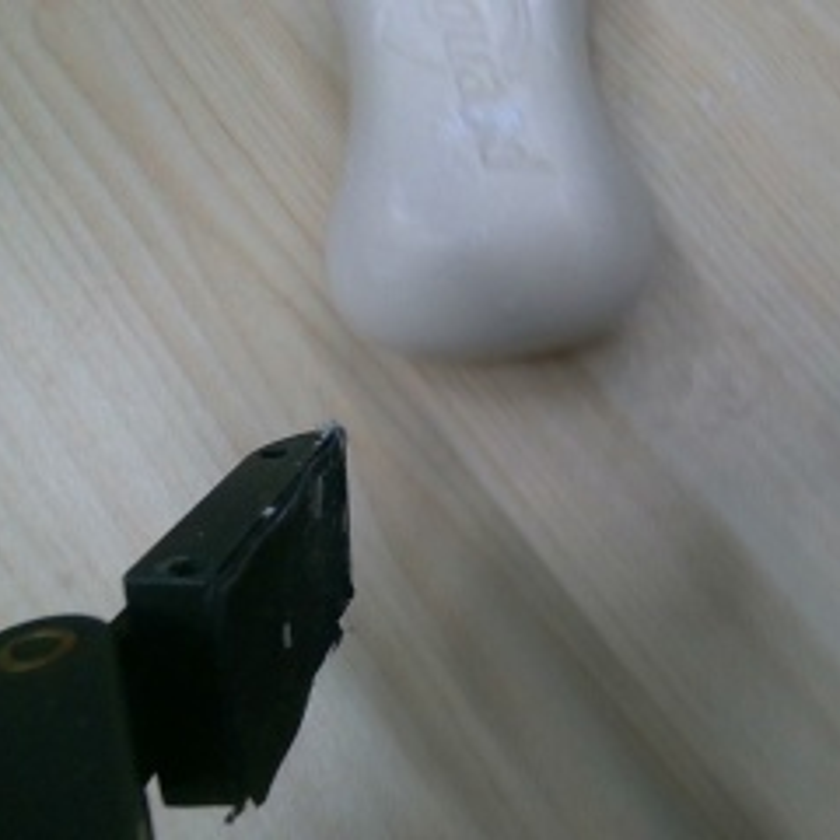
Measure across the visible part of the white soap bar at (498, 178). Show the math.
Actual span ≈ 4.4 cm
Edges: (344, 178), (635, 178)
Span in pixels = 635 - 344 = 291 px
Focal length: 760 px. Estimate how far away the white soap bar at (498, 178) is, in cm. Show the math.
Distance = focal length · actual span / span in pixels = 760 · 4.4 / 291 = 11.5 cm
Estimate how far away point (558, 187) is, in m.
0.110
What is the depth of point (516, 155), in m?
0.110
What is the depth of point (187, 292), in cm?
13.6
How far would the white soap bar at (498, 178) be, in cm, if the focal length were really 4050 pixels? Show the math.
Distance = focal length · actual span / span in pixels = 4050 · 4.4 / 291 = 61.2 cm
